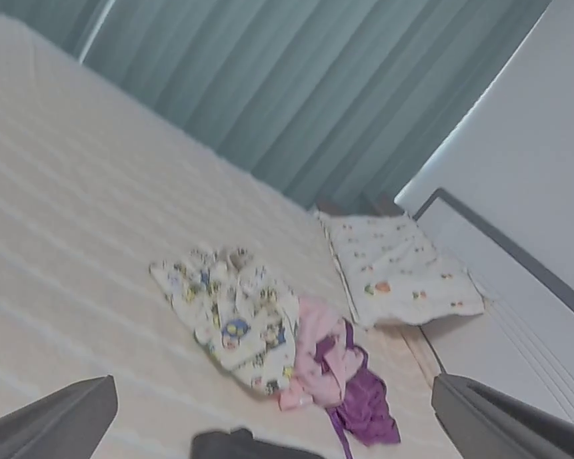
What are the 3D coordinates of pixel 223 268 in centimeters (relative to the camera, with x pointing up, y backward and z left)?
(-7.1, -61.3, 11.3)

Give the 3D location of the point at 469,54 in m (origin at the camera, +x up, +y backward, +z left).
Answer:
(0.896, -1.548, -0.954)

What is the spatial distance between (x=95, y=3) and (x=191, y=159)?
3.462 feet

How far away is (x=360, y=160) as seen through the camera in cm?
179.0

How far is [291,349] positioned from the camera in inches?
21.26

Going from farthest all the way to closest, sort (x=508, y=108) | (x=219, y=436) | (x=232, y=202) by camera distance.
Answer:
(x=508, y=108) → (x=232, y=202) → (x=219, y=436)

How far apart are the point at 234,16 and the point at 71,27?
0.83 meters

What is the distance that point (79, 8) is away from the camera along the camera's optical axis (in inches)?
52.30

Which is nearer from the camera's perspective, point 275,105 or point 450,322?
point 450,322

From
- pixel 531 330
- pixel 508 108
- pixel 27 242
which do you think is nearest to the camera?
pixel 27 242

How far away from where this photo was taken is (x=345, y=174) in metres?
1.82

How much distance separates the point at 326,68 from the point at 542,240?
3.901ft

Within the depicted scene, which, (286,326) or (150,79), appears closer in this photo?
(286,326)

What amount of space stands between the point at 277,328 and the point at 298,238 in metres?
0.69

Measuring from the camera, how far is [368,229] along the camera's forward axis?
140.8 cm

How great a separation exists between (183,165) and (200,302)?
23.72 inches

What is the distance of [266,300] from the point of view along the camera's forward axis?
55.9cm

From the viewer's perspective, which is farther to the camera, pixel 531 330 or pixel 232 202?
pixel 232 202

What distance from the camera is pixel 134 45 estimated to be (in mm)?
1449

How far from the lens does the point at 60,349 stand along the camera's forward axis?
13.69 inches

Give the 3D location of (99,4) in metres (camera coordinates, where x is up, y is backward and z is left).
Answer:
(1.077, -1.332, 0.898)

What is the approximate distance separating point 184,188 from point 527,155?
4.088ft

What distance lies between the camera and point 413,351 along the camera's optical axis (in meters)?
1.01
